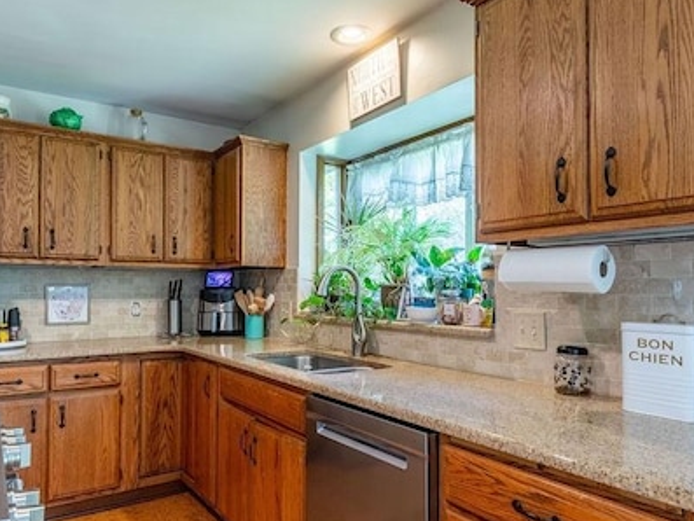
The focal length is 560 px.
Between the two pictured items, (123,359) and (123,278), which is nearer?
(123,359)

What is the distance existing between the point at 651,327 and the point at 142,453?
104 inches

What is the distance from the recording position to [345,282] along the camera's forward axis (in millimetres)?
2981

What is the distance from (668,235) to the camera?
1.50 metres

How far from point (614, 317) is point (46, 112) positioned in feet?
11.0

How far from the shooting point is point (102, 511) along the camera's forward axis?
2.94 meters

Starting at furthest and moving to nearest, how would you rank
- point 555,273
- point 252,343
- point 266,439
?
point 252,343
point 266,439
point 555,273

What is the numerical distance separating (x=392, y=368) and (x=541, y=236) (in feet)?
3.01

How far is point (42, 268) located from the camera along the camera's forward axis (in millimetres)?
3386

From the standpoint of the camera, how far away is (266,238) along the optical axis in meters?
3.45

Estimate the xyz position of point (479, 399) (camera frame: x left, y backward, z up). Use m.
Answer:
(-0.40, -1.65, -0.41)

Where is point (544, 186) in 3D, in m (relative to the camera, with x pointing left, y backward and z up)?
(-0.56, -1.58, 0.21)

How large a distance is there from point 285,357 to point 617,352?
157cm

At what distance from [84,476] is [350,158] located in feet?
7.59

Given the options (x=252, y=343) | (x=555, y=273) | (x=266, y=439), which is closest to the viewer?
(x=555, y=273)

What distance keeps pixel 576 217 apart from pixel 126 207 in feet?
8.90

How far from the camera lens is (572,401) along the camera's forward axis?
162cm

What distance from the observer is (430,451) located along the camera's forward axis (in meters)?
1.42

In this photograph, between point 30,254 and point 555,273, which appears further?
point 30,254

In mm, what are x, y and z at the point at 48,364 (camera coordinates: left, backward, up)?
(1508, -2799, -526)

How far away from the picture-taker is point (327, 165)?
3509 millimetres

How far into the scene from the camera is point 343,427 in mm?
1729

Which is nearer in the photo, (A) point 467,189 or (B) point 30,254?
(A) point 467,189
